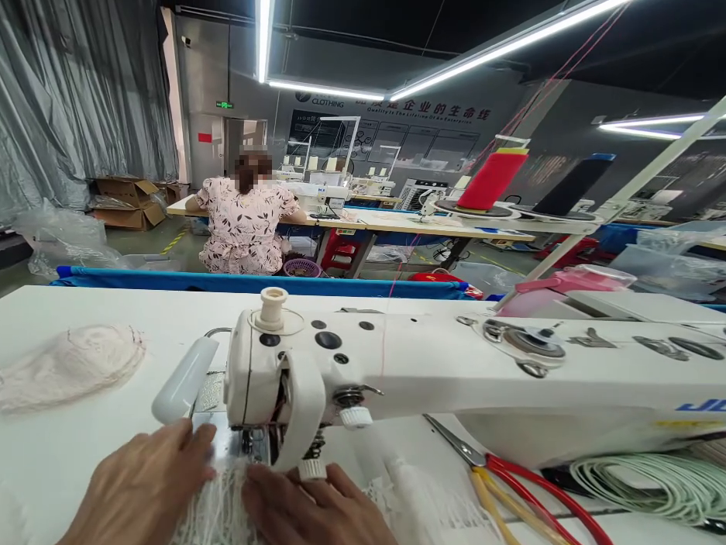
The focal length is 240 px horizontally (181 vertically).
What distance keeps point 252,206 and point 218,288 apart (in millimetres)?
502

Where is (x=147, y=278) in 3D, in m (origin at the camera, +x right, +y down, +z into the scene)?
(-0.512, 0.020, 0.463)

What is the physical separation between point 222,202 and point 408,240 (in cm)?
174.2

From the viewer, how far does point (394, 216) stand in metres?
1.766

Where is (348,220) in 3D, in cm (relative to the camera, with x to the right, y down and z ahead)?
(-8.0, -40.1, 145.6)

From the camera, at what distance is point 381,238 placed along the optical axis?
7.224ft

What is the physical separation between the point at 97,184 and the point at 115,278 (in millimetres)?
2629

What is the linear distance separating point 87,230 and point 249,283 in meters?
1.918

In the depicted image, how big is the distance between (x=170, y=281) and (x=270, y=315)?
0.531m

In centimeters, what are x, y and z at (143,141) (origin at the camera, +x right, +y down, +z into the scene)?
(-288.9, -243.2, 254.0)

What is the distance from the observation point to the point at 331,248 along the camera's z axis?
2.180 meters

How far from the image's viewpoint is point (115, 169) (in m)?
2.079

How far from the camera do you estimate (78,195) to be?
5.056 ft

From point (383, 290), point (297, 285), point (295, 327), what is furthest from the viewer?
point (383, 290)

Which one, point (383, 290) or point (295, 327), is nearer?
point (295, 327)

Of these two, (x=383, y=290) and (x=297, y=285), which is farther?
(x=383, y=290)

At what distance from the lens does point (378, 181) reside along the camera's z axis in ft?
9.900

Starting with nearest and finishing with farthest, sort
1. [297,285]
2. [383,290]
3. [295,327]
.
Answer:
[295,327] < [297,285] < [383,290]

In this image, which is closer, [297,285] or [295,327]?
[295,327]

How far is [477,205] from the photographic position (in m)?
0.459

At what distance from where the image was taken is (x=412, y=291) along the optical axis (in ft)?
2.640

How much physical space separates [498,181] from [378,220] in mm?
1207

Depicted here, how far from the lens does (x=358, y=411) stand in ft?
0.407
